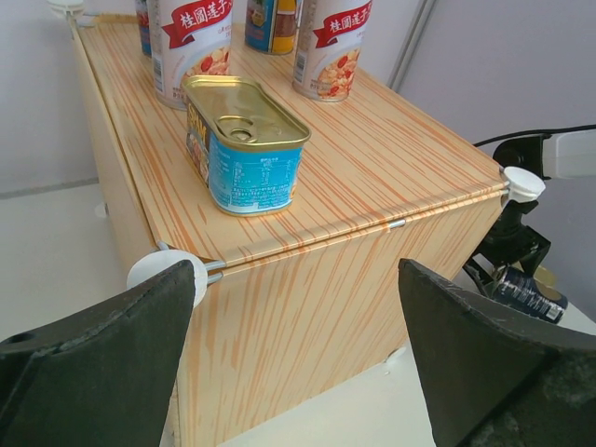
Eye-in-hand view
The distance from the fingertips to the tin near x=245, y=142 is 76 mm.
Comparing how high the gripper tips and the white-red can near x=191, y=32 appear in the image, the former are lower.
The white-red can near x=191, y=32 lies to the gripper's left.
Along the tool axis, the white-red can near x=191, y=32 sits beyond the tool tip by 205 mm.
